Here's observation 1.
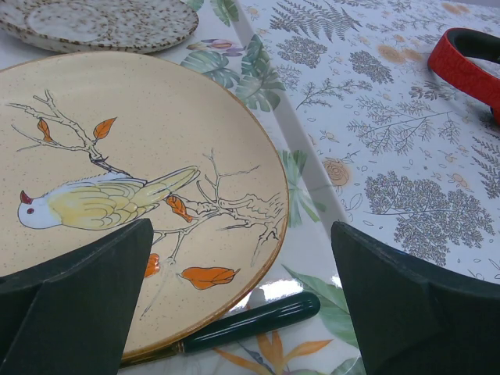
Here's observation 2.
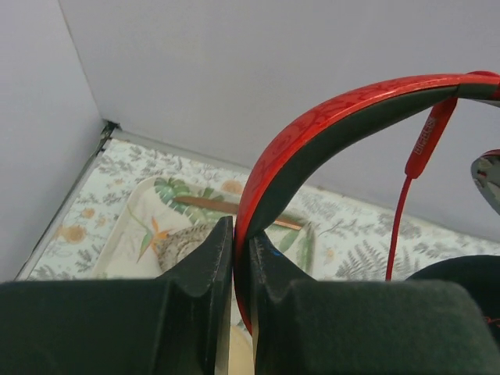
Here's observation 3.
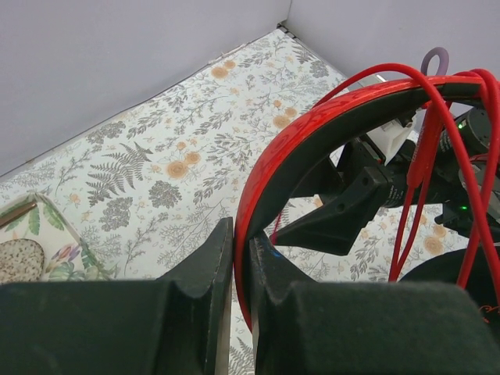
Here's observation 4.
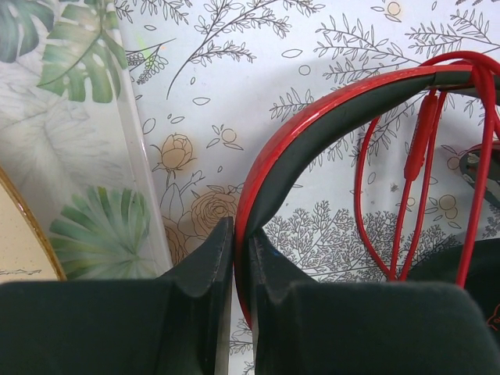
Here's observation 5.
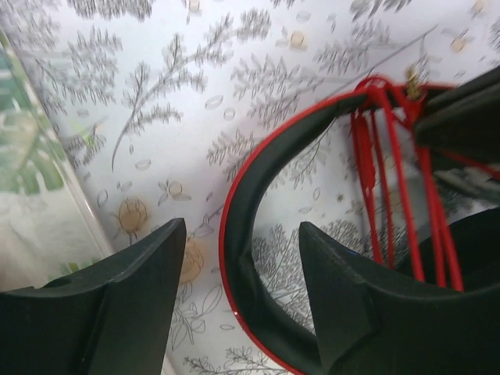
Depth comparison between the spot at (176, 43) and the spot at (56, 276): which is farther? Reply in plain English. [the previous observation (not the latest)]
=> Farther: the spot at (176, 43)
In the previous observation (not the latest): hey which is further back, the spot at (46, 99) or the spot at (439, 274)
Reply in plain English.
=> The spot at (439, 274) sits farther back.
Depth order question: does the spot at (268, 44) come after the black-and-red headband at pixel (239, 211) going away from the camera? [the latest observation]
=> yes
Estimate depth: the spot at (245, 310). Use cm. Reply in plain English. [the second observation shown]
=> Roughly 12.4 cm.
